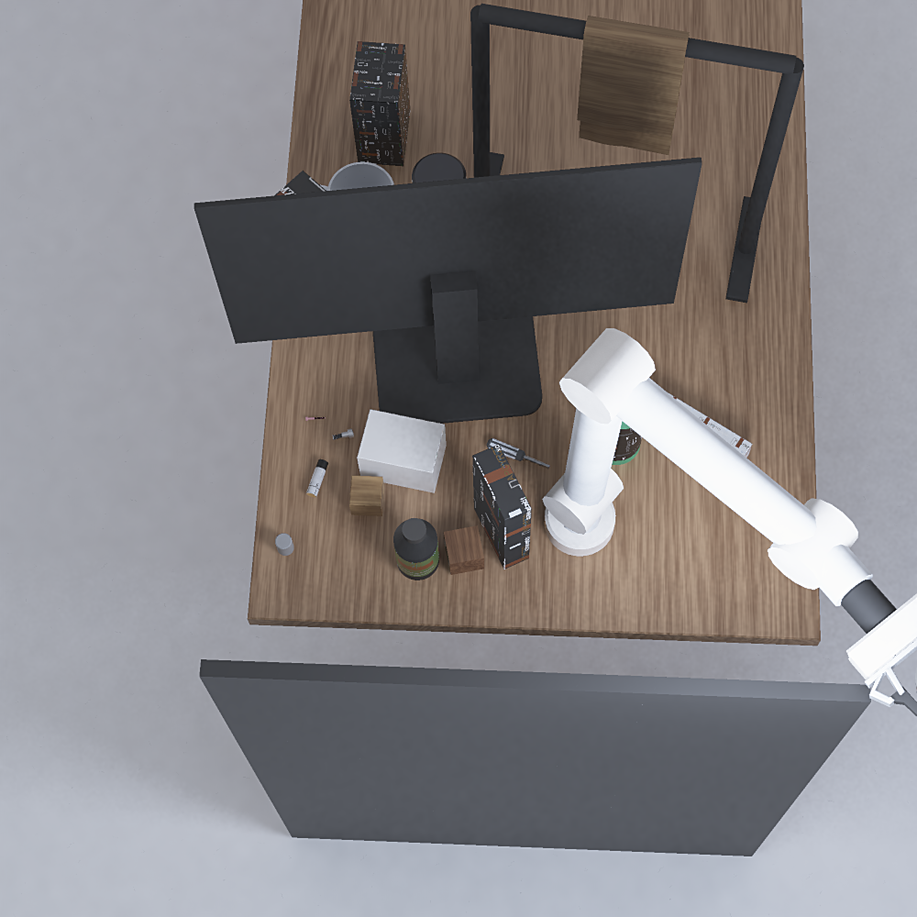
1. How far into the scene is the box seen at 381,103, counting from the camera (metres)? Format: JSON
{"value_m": 2.47}
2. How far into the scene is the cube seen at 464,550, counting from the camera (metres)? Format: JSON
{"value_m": 2.36}
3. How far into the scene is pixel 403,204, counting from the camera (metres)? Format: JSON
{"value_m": 2.08}
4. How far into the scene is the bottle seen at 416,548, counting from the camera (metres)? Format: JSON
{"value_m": 2.30}
